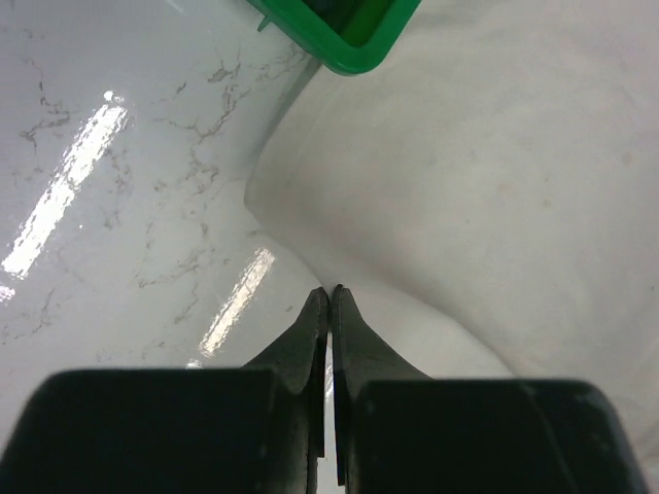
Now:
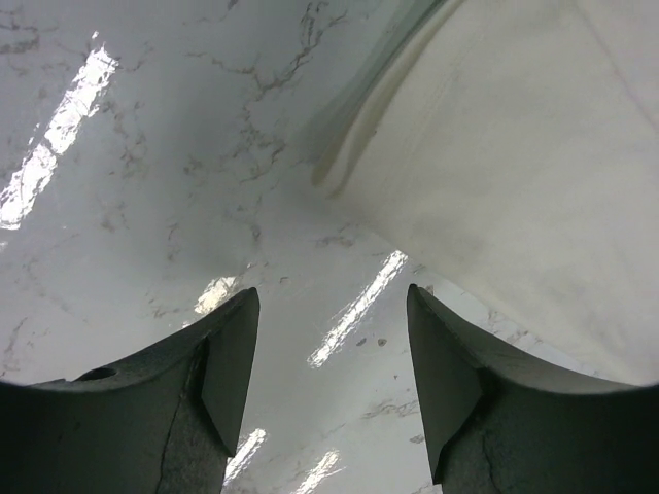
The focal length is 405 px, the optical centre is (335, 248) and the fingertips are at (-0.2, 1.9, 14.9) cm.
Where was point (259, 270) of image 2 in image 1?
[209, 254]
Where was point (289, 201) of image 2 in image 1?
[225, 206]
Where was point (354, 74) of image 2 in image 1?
[260, 124]
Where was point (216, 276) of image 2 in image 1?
[179, 258]
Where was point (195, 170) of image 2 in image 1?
[161, 188]
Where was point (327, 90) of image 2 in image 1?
[244, 134]
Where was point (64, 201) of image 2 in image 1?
[81, 210]
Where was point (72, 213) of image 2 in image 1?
[86, 217]
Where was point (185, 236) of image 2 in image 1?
[157, 231]
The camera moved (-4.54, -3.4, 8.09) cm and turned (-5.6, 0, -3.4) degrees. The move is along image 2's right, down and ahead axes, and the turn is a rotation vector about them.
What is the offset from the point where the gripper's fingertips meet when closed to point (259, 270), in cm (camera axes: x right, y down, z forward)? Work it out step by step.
In image 1: (209, 254)
Lens distortion: small
Corrected for the turn = (209, 254) rotated by (5.6, 0, 3.4) degrees = (210, 207)
Parallax in y = 207 - 270 = -63 px
Pixels from centre = 207 - 248 = -41 px
Depth = (focal length * move down - pixels from centre * move ahead) / parallax = (405 * (-3.4) - (-41) * 8.09) / (-63) = (-1377 - (-331.69)) / (-63) = -1045.31 / (-63) = 16.6 cm
Right of the camera = (x - centre x) * depth / focal length = (259 - 335) * 16.6 / 405 = -3.1 cm
Down from the camera = (y - centre y) * depth / focal length = (270 - 248) * 16.6 / 405 = 0.9 cm
From the fingertips = (right, down, depth) - fingertips = (-3.1, 0.9, 16.6) - (-0.2, 1.9, 14.9) = (-2.9, -1.0, 1.7) cm
Between the fingers? no
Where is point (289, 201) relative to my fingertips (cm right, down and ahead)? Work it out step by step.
In image 1: (225, 206)
Lens distortion: small
Corrected for the turn = (225, 206) rotated by (5.6, 0, 3.4) degrees = (227, 159)
Parallax in x = 227 - 289 = -62 px
Pixels from centre = 227 - 335 = -108 px
Depth = (focal length * move right - pixels from centre * move ahead) / parallax = (405 * (-4.54) - (-108) * 8.09) / (-62) = (-1838.7 - (-873.72)) / (-62) = -964.98 / (-62) = 15.6 cm
Right of the camera = (x - centre x) * depth / focal length = (289 - 335) * 15.6 / 405 = -1.8 cm
Down from the camera = (y - centre y) * depth / focal length = (201 - 248) * 15.6 / 405 = -1.8 cm
From the fingertips = (right, down, depth) - fingertips = (-1.8, -1.8, 15.6) - (-0.2, 1.9, 14.9) = (-1.6, -3.7, 0.7) cm
Between the fingers? no
